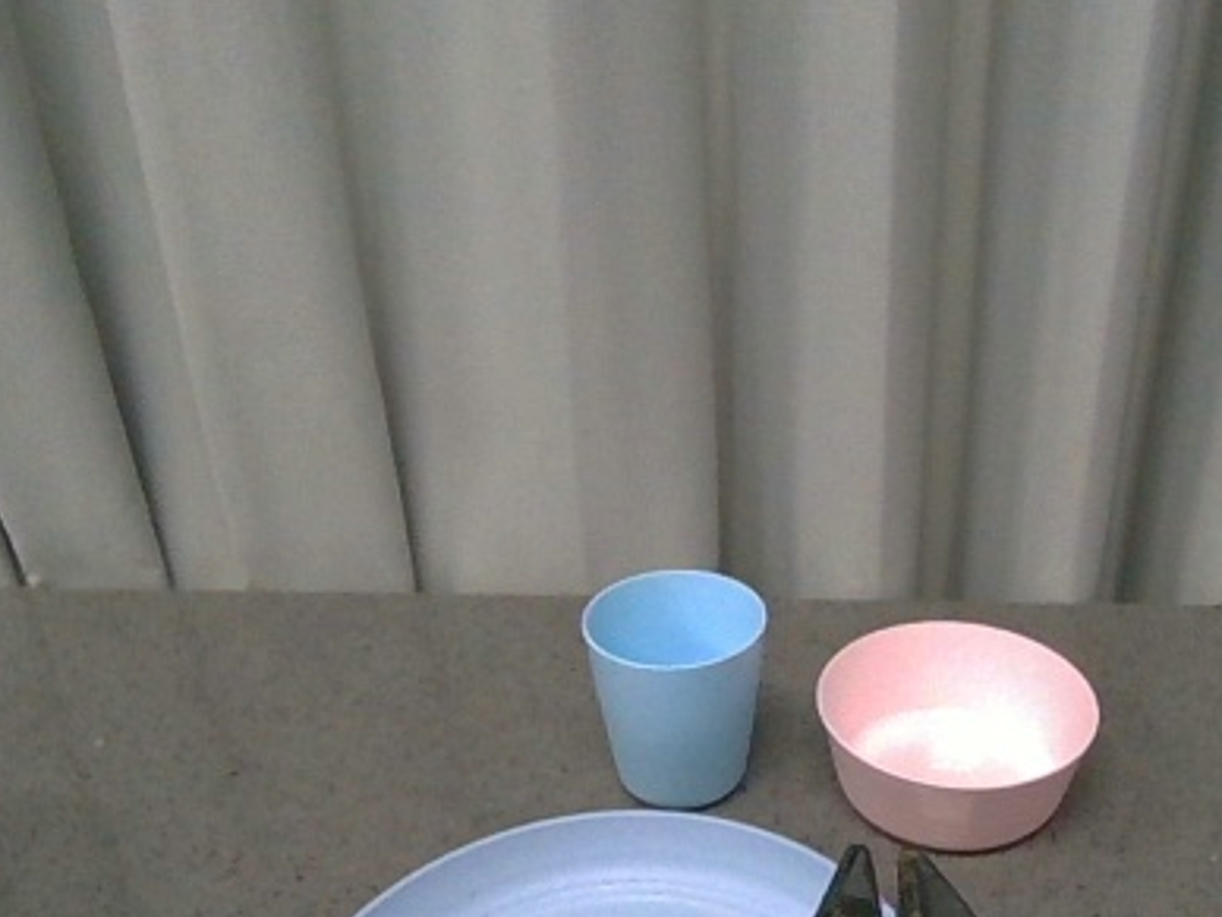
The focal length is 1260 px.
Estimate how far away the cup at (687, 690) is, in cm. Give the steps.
Physical size ~ 6.5 cm
Edges: (596, 690), (757, 690)
Size in the image = 757 - 596 = 161 px
Distance from the camera = focal length * physical size / size in the image = 1260 * 6.5 / 161 = 50.9 cm
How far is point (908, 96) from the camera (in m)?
0.569
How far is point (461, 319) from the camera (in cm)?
63.4
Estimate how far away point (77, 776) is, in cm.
56.7
